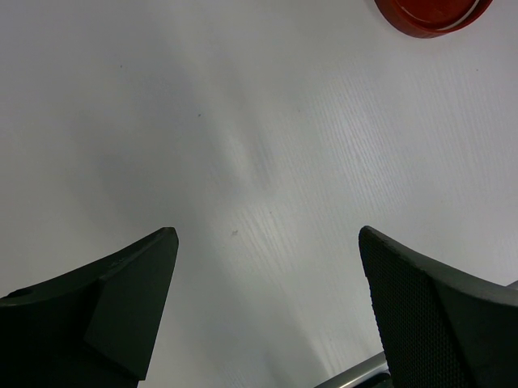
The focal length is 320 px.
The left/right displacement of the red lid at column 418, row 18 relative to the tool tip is 13.2 cm right.
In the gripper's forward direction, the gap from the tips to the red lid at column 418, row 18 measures 21.3 cm.
